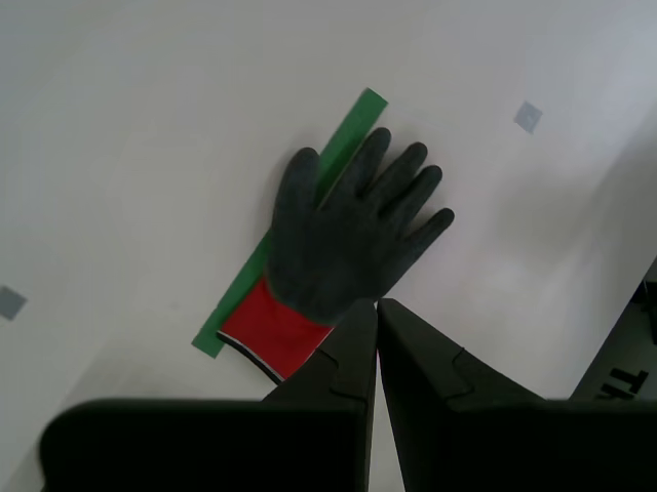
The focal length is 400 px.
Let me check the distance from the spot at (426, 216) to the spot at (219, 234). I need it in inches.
It's about 7.5 in.
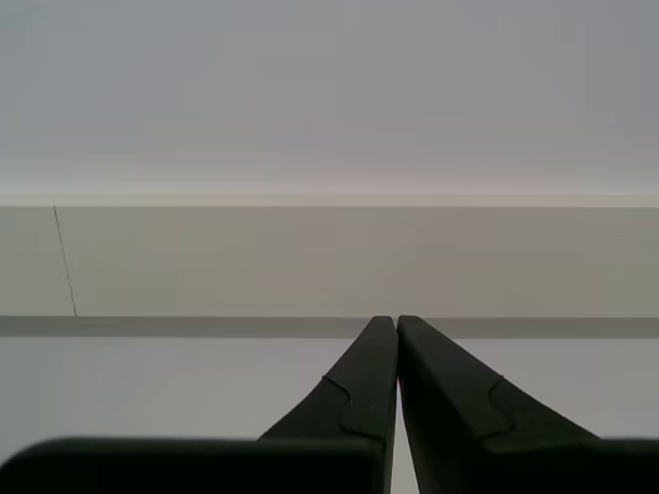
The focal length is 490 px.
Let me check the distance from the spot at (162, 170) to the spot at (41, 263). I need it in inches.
It's about 5.9 in.
